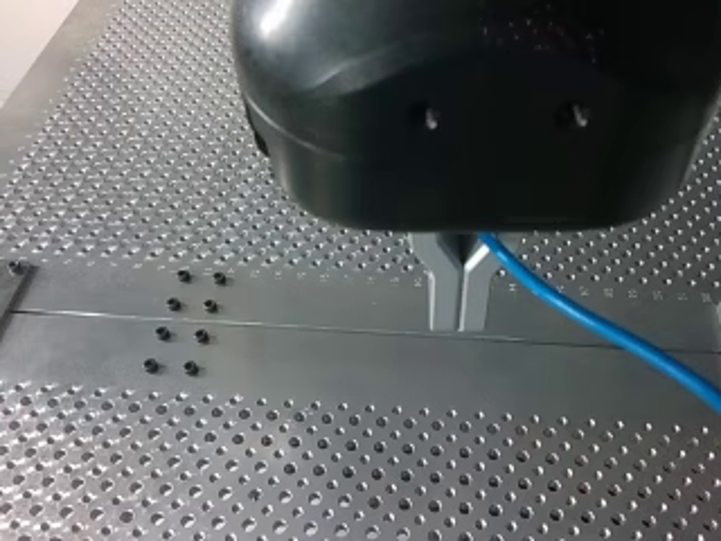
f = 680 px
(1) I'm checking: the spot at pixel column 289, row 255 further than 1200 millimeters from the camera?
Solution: Nope
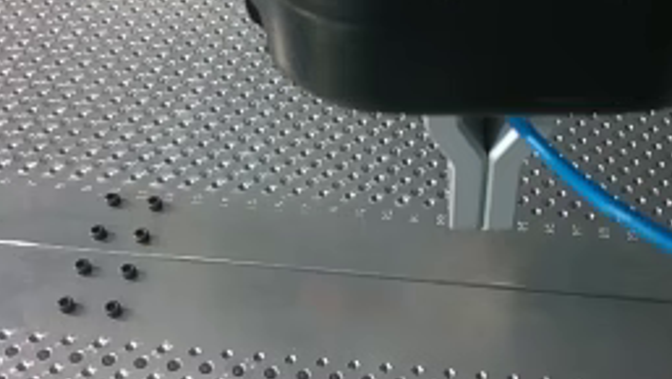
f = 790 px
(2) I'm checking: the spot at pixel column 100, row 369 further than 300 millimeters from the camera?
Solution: Yep
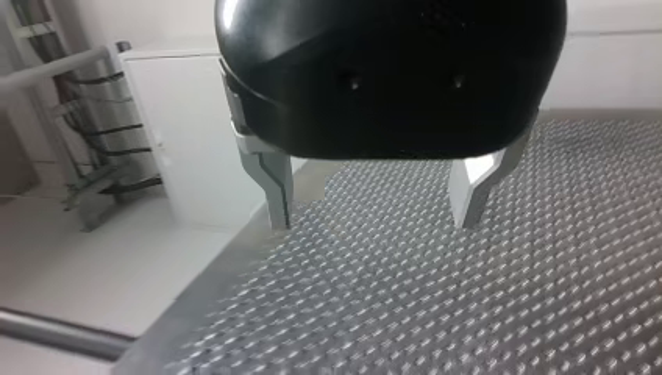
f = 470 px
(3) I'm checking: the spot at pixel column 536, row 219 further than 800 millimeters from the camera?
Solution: Nope
